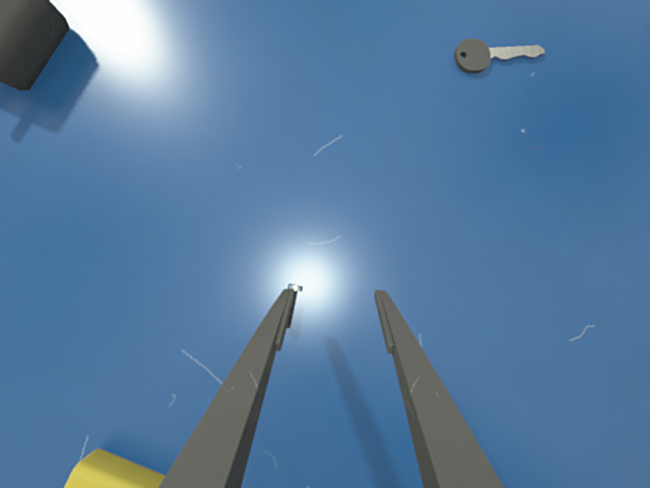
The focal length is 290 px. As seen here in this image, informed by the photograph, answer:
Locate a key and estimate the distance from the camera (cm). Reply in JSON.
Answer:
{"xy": [484, 54], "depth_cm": 16.9}

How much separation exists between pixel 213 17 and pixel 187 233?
0.125m

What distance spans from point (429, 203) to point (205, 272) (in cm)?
12.4

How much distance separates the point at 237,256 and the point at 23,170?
119 millimetres

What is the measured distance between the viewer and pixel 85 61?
0.521 ft

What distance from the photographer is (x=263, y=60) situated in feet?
0.539

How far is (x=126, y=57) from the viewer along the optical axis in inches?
6.31

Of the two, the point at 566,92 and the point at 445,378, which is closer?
the point at 445,378

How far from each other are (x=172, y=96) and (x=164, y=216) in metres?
0.067

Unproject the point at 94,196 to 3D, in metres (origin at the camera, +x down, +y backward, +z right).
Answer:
(-0.024, -0.151, -0.119)

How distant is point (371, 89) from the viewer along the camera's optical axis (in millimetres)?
166

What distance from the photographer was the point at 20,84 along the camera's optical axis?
0.147m

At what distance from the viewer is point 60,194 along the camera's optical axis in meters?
0.150

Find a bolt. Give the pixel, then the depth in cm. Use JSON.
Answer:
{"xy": [297, 289], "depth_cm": 14.3}

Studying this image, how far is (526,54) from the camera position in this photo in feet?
0.560

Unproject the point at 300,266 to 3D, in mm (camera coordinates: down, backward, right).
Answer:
(12, -152, -13)

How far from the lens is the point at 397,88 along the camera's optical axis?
16.7 centimetres
